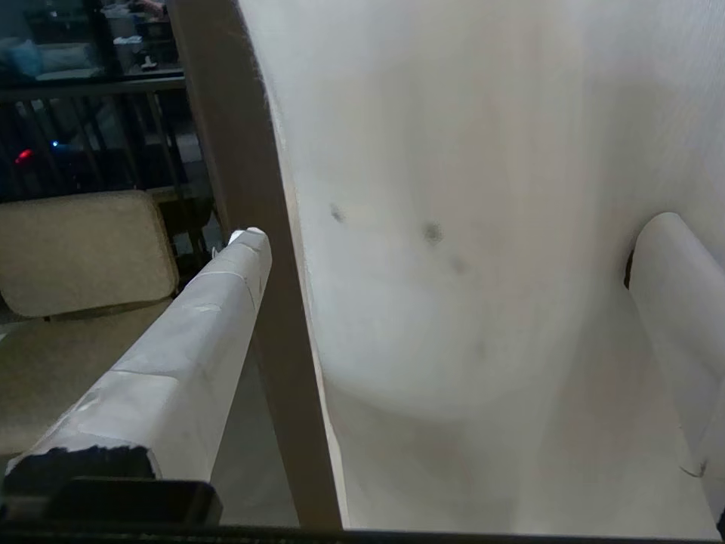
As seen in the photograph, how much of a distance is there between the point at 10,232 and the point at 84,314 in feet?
1.192

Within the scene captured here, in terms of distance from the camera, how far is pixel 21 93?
1.744 metres

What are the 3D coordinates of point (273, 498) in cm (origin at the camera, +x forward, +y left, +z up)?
(160.3, 28.6, -73.8)

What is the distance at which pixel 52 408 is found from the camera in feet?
4.808

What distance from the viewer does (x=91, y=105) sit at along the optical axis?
1.796 meters

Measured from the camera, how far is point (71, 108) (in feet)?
5.877

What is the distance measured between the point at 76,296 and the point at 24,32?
878mm

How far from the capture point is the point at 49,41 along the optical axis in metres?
1.682

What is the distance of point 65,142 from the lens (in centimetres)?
184.6

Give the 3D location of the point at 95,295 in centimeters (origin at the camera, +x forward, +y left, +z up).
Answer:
(185.1, 95.9, -8.4)

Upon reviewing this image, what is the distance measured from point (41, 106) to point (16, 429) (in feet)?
3.521

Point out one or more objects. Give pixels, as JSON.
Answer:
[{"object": "curtains", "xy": [501, 227]}]

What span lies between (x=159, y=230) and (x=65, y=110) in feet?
1.688

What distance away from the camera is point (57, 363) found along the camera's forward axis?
64.49 inches

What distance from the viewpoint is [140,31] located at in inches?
67.20
